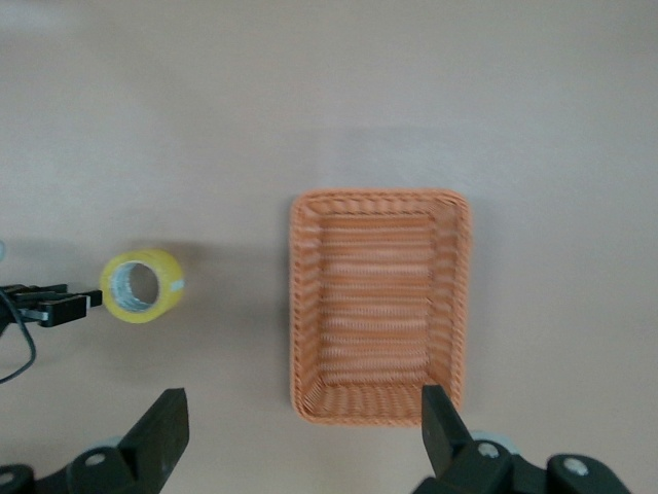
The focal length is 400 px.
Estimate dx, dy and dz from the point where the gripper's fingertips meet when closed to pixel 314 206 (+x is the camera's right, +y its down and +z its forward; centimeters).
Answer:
(-1.4, -12.0, 40.6)

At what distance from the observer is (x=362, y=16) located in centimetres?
56.7

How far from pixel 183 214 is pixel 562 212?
571 mm

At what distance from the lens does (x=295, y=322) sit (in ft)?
1.85

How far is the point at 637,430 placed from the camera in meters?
0.61

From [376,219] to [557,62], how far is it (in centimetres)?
33.9

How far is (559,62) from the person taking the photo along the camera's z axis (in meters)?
0.56

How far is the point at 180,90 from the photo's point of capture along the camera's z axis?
0.59 m

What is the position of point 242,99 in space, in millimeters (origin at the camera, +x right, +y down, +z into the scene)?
(-133, -221, 589)

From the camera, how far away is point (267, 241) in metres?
0.61

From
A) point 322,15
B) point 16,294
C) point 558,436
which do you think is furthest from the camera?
point 558,436

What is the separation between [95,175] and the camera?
613 mm

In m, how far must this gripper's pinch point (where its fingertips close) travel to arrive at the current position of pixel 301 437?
0.53

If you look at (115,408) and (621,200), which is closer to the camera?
(621,200)

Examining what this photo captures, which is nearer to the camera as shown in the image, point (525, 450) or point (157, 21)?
point (157, 21)

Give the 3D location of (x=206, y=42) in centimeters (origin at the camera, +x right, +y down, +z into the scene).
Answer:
(-18.5, -30.4, 58.2)

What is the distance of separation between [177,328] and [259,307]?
13.9 cm

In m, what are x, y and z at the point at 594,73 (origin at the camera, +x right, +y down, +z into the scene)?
(0.374, -0.248, 0.559)

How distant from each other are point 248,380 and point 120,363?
0.21 metres

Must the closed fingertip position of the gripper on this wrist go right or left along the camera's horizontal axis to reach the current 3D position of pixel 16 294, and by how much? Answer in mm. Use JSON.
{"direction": "left", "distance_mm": 371}

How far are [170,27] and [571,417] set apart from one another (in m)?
0.85

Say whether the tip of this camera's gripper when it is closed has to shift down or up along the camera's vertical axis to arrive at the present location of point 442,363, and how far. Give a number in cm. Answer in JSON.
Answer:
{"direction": "down", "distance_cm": 11.1}

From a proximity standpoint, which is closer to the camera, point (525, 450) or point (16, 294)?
point (16, 294)

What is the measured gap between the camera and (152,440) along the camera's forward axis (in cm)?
11.9

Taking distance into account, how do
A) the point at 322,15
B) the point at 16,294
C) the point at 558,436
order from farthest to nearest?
the point at 558,436 > the point at 322,15 > the point at 16,294

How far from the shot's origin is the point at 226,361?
2.072ft

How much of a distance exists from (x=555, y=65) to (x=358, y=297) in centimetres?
43.9
